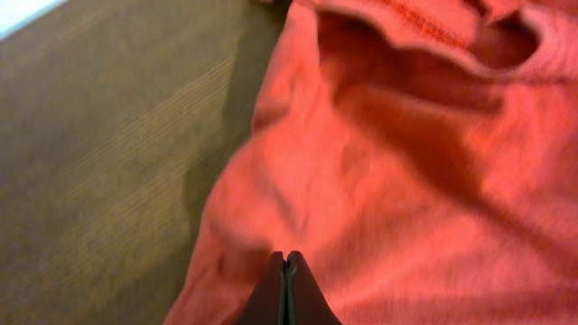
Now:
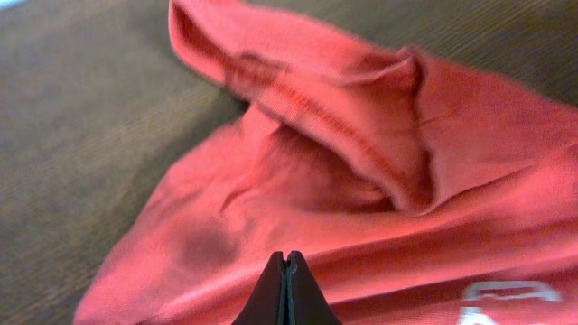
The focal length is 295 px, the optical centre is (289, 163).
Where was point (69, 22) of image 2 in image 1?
[46, 50]
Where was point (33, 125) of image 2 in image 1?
[12, 159]
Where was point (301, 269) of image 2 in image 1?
on the gripper
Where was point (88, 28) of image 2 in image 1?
[63, 54]
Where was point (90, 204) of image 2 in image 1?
[67, 237]
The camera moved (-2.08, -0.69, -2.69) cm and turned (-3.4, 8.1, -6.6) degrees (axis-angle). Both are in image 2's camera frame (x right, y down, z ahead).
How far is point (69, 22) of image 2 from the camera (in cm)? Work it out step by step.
Same point in image 1: (46, 50)
Lens distortion: small
Without the rotation = (46, 50) rotated by (3.4, -8.1, 6.6) degrees = (-24, -24)
Shift in x = -24 - 69 = -93 px
Pixels from centre = -24 - 289 = -313 px
Depth = (focal length * move right - pixels from centre * move ahead) / shift = (295 * (-2.08) - (-313) * (-2.69)) / (-93) = (-613.6 - 841.97) / (-93) = -1455.57 / (-93) = 15.7 cm
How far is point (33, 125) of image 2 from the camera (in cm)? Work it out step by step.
Same point in image 1: (12, 159)
Lens distortion: small
Without the rotation = (12, 159) rotated by (3.4, -8.1, 6.6) degrees = (-77, 99)
Shift in x = -77 - 33 = -110 px
Pixels from centre = -77 - 289 = -366 px
Depth = (focal length * move right - pixels from centre * move ahead) / shift = (295 * (-2.08) - (-366) * (-2.69)) / (-110) = (-613.6 - 984.54) / (-110) = -1598.14 / (-110) = 14.5 cm
